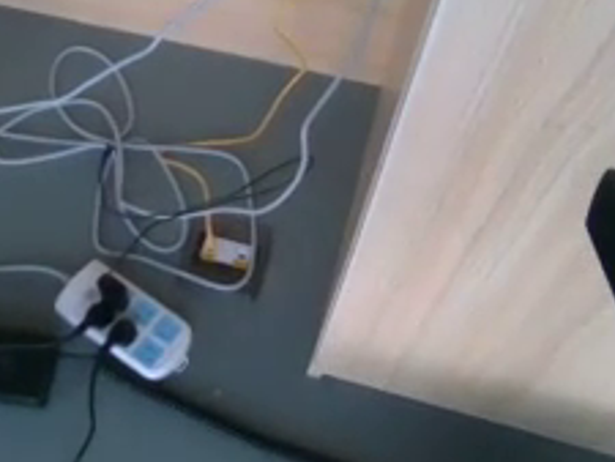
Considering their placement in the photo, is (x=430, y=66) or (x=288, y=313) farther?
(x=288, y=313)

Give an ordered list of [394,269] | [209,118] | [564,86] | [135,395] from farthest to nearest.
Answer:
[209,118] → [135,395] → [394,269] → [564,86]

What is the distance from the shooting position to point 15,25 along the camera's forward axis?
1236 mm

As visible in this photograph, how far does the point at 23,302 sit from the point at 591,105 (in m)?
0.724

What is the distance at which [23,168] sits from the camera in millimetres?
1141

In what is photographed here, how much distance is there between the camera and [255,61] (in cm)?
125.0

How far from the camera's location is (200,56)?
124.4 centimetres

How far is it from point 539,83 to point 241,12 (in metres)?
0.677

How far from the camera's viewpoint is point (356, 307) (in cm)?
87.6

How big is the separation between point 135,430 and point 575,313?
1.638 feet

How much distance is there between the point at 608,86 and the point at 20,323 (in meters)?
0.738

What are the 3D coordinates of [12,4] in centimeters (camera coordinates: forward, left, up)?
(124.6, 41.4, 32.0)

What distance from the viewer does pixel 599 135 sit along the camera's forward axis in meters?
0.602

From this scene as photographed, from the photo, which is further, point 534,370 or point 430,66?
point 534,370

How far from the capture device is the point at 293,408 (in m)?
1.062

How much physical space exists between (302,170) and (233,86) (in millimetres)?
153

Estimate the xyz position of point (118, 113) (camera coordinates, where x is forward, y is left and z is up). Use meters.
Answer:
(1.191, 0.249, 0.155)

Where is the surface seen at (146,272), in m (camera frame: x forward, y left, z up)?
(1.104, 0.197, -0.050)

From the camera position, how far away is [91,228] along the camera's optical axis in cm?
111.6

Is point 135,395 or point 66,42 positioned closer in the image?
point 135,395

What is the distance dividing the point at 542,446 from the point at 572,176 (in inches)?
20.58

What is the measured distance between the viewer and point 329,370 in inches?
39.99

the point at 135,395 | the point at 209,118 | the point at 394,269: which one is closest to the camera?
the point at 394,269
